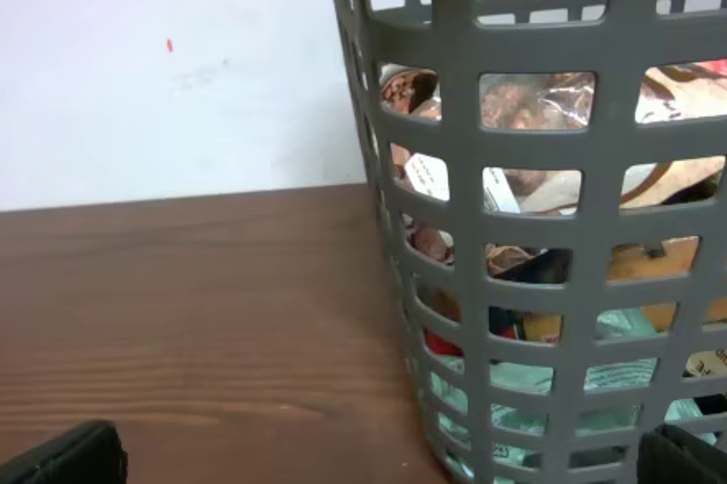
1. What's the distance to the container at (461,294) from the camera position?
I'd say 0.159 metres.
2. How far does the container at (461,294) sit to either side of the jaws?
Should be 0.025 metres right.
